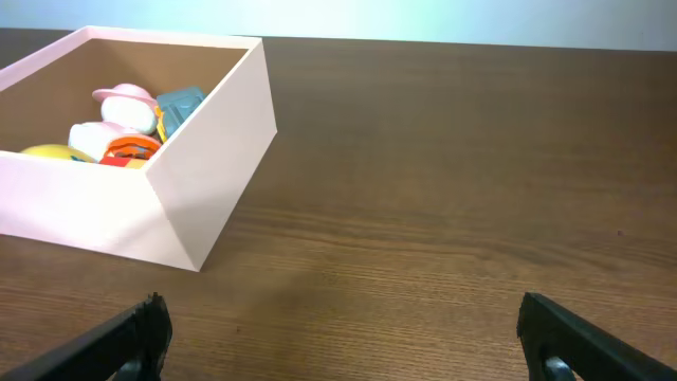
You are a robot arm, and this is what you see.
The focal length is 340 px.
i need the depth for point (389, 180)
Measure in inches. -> 13.1
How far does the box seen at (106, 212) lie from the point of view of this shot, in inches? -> 8.7
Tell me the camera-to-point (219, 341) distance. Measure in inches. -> 8.8
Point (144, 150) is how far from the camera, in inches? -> 11.7
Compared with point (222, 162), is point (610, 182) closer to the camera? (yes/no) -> No.
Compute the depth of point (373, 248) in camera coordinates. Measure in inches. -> 10.9
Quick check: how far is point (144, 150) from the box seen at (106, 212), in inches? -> 3.6
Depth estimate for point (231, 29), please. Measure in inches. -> 23.1
